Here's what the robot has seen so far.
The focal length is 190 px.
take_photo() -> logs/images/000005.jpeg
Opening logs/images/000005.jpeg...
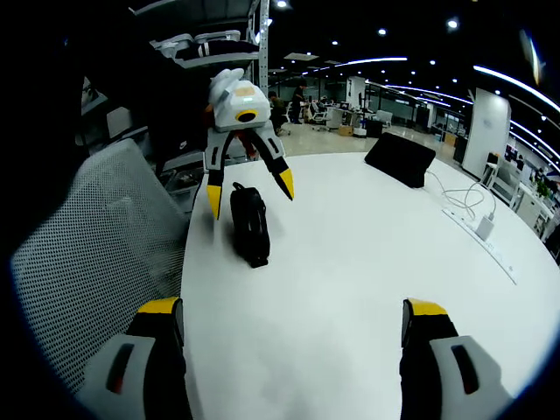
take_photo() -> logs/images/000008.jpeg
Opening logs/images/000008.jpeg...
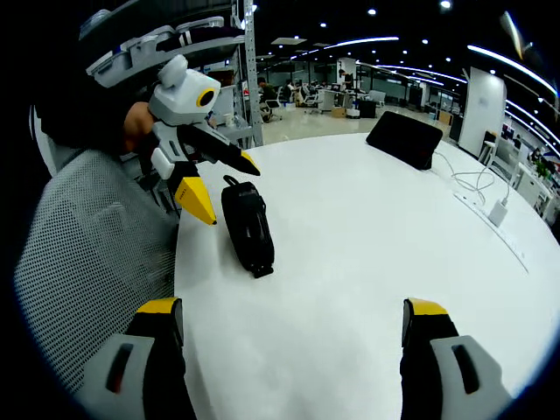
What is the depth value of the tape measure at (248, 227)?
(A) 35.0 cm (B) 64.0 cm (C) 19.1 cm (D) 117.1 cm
C
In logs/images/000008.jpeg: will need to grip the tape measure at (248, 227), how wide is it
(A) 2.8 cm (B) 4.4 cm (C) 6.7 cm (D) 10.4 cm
B
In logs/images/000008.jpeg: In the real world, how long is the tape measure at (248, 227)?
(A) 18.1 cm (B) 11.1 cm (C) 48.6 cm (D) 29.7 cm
B
